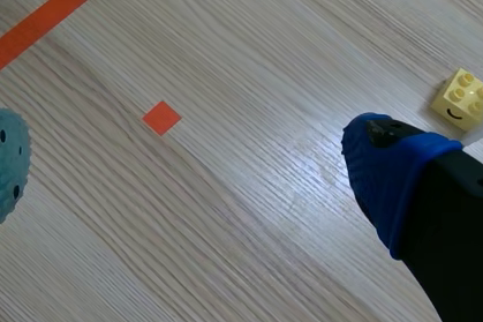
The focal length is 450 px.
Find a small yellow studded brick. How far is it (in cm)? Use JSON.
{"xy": [463, 99], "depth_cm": 34.1}
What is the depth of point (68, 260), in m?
0.28
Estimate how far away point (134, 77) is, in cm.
32.7
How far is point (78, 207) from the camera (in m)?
0.29
